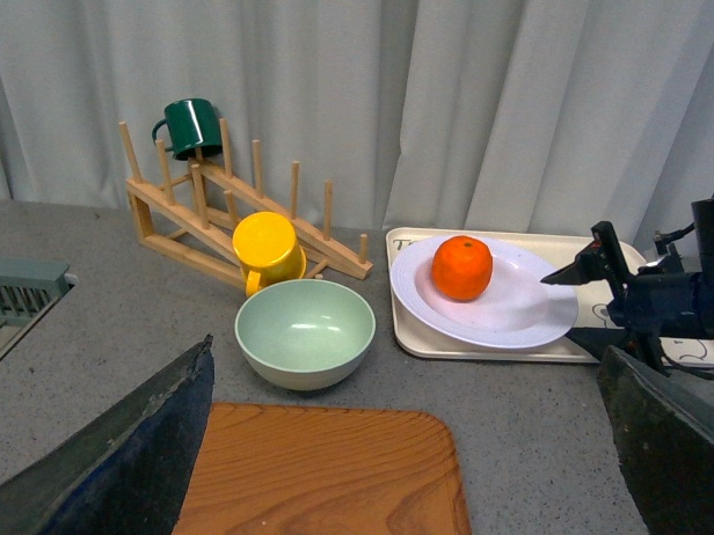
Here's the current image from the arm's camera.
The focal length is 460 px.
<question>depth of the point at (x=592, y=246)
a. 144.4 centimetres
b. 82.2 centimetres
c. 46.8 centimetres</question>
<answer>c</answer>
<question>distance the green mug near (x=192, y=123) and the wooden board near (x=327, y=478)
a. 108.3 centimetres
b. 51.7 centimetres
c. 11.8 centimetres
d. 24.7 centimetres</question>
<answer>b</answer>
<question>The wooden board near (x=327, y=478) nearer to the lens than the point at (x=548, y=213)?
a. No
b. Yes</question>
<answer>b</answer>
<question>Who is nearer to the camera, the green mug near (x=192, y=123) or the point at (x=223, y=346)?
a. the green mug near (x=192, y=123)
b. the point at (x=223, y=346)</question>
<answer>b</answer>
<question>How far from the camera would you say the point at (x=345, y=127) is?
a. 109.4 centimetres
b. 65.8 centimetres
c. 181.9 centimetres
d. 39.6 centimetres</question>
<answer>b</answer>
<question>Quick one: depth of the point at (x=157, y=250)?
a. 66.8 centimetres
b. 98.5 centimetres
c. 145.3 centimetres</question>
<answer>a</answer>
